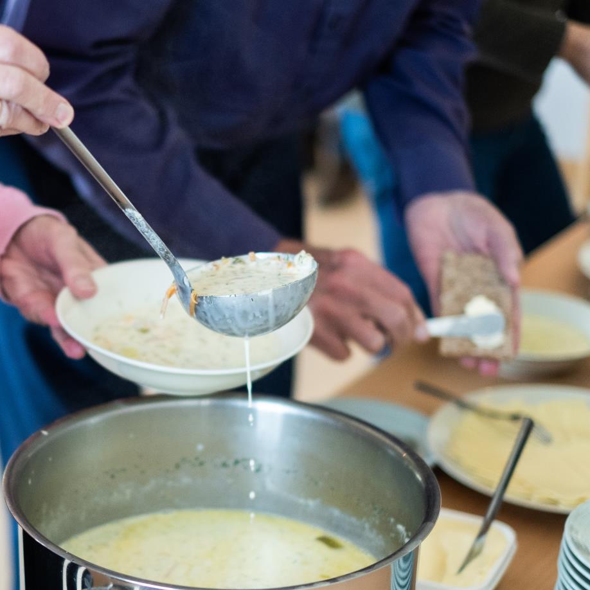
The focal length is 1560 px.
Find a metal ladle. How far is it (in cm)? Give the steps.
Position in the image: (207, 306)
Edge pixels: (56, 131), (283, 325)
Apparent span = sqrt((283 - 56)^2 + (325 - 131)^2) = 299 px
Real span: about 21.0 cm
Depth = focal length * real span / apparent span = 1560 * 21.0 / 299 = 109.6 cm
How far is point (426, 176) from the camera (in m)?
1.550
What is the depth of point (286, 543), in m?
1.136
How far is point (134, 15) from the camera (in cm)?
133.4
